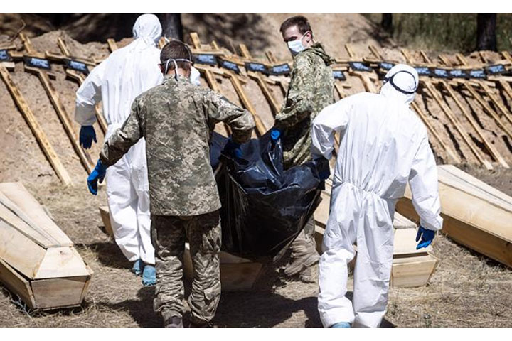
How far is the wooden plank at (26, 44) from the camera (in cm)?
978.9
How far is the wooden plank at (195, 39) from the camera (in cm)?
1043.0
